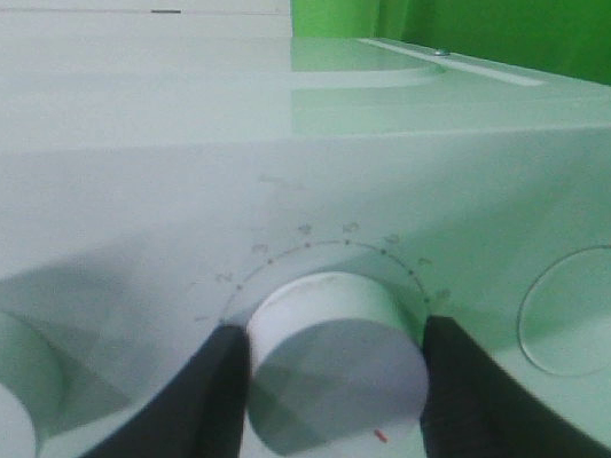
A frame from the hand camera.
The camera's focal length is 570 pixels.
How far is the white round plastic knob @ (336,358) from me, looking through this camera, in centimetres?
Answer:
10.6 centimetres.
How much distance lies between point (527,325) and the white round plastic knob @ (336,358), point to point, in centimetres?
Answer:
5.2 centimetres.
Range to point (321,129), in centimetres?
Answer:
11.2 centimetres.
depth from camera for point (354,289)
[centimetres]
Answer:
11.2 centimetres.
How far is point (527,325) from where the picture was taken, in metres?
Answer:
0.131 metres.
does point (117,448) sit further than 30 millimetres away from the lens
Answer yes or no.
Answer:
Yes.
